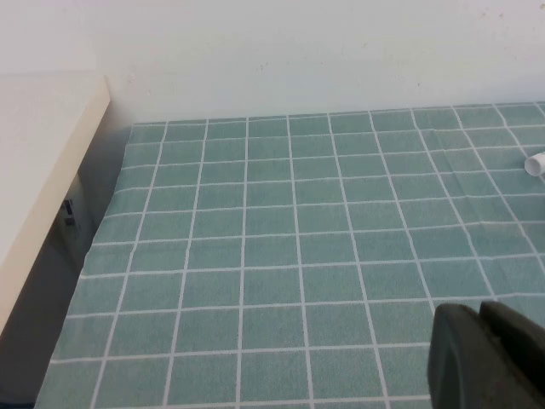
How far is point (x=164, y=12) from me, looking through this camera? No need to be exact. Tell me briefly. I'd estimate 0.53 meters.
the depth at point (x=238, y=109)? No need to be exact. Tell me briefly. About 0.61 meters from the camera.
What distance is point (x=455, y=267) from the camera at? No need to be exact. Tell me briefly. Somewhere near 0.42 meters.
